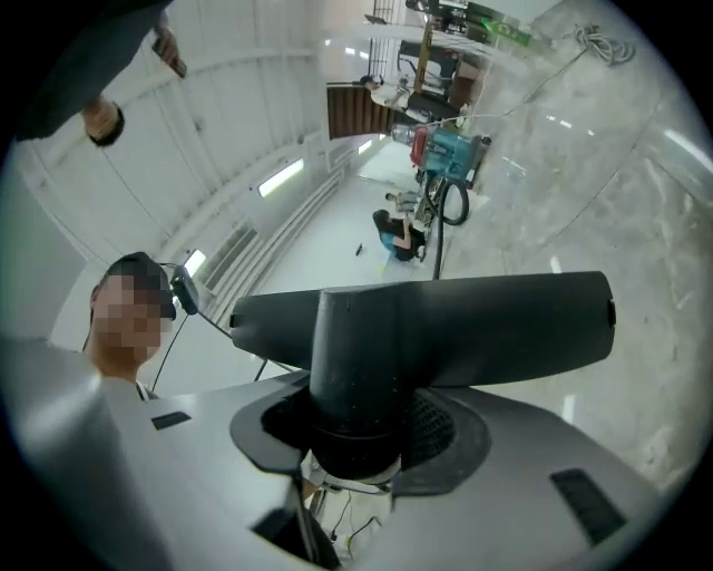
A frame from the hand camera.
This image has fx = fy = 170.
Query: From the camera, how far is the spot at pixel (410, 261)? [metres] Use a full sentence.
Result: Relative to the camera, the spot at pixel (410, 261) sits at a depth of 2.50 m.
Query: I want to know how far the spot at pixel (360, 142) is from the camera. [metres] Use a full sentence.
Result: The spot at pixel (360, 142) appears at a camera distance of 4.57 m.
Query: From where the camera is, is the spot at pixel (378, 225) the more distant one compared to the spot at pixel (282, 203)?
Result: no
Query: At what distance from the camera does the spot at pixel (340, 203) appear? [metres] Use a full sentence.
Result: The scene depth at the spot at pixel (340, 203) is 4.19 m.
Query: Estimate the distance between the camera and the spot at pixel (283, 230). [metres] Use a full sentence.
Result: From the lens, the spot at pixel (283, 230) is about 3.15 m away.
